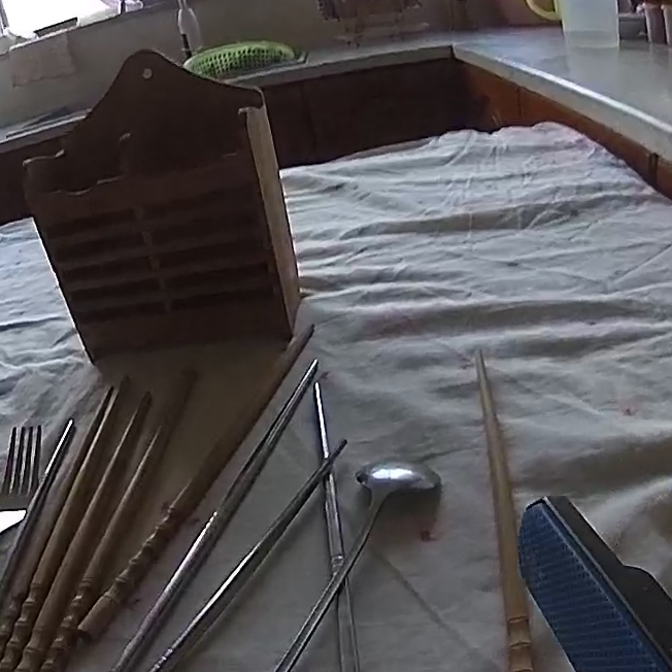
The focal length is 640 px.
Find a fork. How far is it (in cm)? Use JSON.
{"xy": [22, 468], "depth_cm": 32.1}
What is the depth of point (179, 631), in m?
0.21
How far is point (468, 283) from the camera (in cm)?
39.7
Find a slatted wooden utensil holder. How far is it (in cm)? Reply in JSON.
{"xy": [160, 216], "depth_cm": 36.8}
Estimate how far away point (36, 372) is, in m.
0.41
